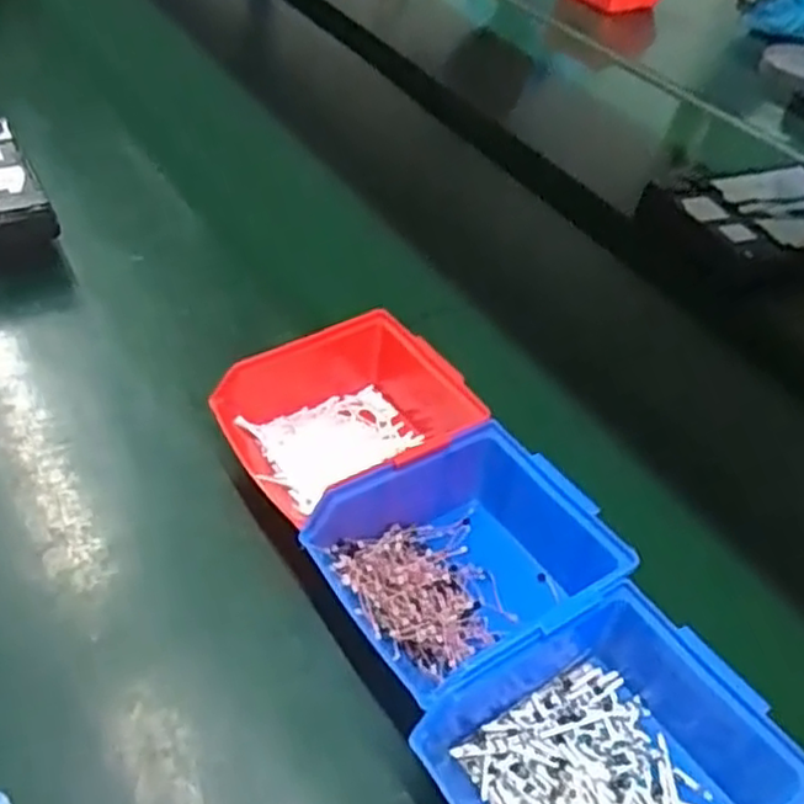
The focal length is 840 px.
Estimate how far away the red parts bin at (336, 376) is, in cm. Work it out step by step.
Opposite edges: (247, 477), (447, 360)
Actual size ≈ 14.7 cm
Apparent size = √((447 - 247)² + (477 - 360)²) = 232 px
Depth = focal length · actual size / apparent size = 840 · 14.7 / 232 = 53.2 cm
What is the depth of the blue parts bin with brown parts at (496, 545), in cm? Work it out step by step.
Opposite edges: (358, 631), (577, 488)
Actual size ≈ 14.3 cm
Apparent size = √((577 - 358)² + (631 - 488)²) = 262 px
Depth = focal length · actual size / apparent size = 840 · 14.3 / 262 = 45.8 cm
